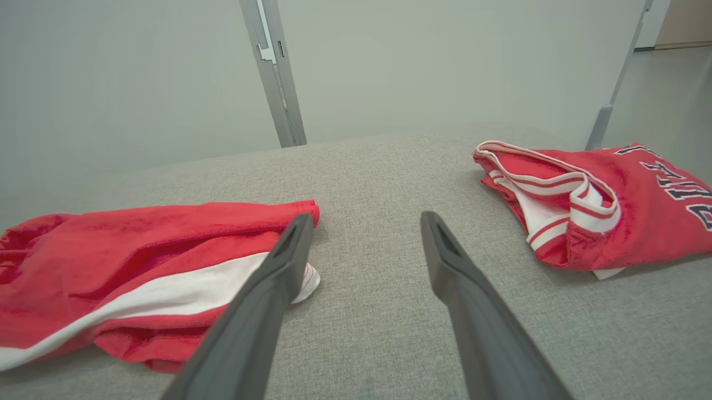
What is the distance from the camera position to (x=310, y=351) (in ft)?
0.580

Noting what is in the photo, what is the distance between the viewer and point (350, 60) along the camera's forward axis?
0.674 meters

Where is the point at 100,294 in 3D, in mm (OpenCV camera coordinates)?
(-181, 68, 185)

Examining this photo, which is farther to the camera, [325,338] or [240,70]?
[240,70]

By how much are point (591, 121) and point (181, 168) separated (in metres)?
1.079

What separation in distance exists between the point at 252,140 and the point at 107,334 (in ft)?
2.103

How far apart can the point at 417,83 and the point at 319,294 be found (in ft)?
2.164

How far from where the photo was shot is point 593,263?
0.179 meters

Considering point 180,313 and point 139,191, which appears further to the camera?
point 139,191

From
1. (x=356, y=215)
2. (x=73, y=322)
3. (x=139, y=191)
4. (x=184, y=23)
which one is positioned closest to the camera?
(x=73, y=322)

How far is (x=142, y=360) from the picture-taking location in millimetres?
165

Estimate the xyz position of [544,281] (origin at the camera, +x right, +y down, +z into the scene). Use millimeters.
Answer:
(138, 61, 199)

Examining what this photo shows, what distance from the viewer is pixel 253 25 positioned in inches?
23.83

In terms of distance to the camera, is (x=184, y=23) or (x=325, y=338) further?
(x=184, y=23)

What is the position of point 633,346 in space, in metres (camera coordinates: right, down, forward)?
(0.170, 0.092, 0.161)

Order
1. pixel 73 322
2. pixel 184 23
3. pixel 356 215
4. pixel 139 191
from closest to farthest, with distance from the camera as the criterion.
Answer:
pixel 73 322 → pixel 356 215 → pixel 139 191 → pixel 184 23

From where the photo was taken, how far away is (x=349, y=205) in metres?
0.290

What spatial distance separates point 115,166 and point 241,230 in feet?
2.572

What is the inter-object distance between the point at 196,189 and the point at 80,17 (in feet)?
1.827

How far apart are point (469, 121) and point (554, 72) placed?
0.823 feet

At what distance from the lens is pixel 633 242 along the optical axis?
0.567 ft

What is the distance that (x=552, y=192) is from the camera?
222mm

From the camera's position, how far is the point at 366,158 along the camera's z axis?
383 millimetres
